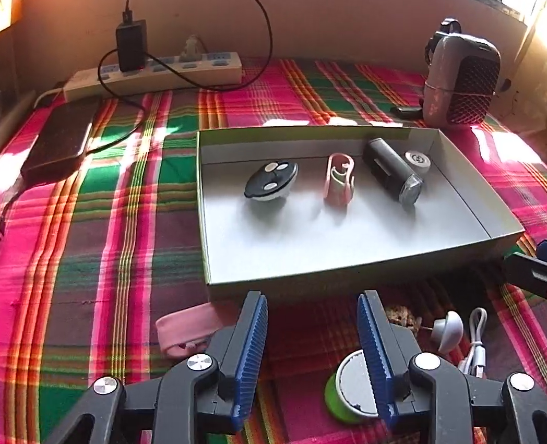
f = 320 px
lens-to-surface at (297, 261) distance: 21.2 cm
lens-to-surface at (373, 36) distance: 49.6 cm
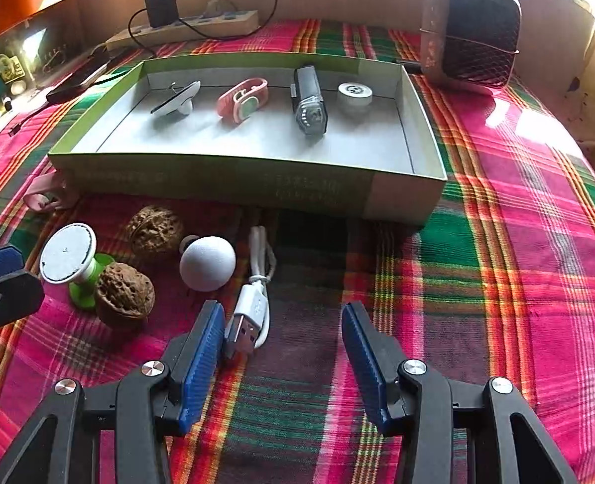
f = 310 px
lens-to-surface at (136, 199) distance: 17.1 cm
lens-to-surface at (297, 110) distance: 19.1 cm
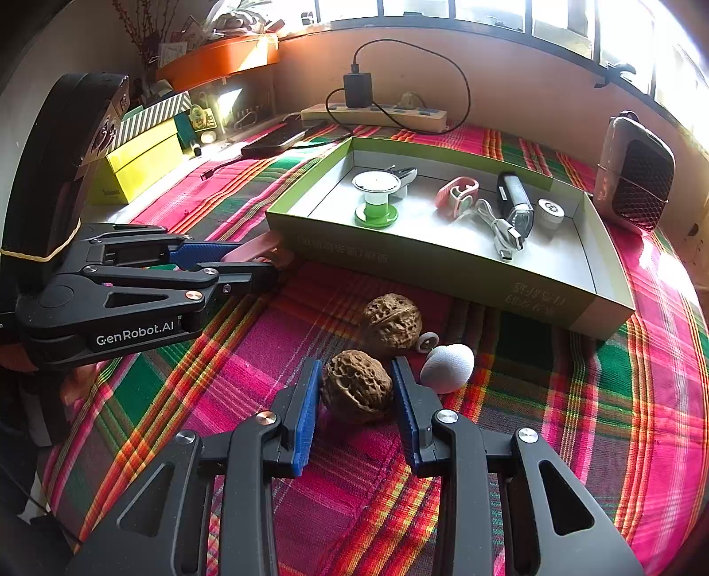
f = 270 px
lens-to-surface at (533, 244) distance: 17.7 cm
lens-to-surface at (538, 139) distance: 35.7 cm
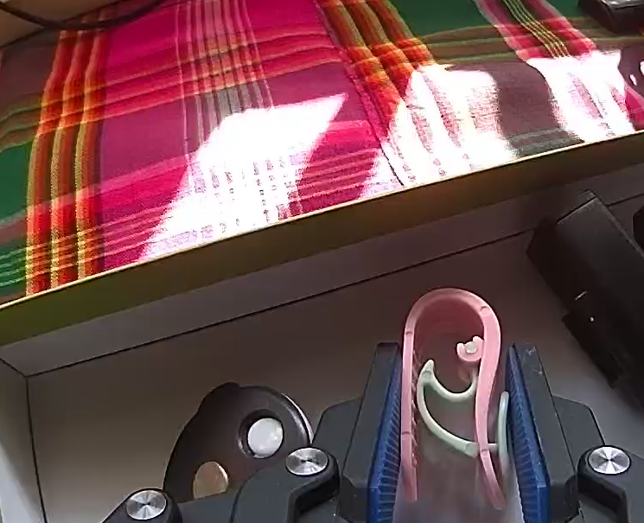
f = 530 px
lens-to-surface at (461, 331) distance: 11.9 cm
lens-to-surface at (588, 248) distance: 11.4 cm
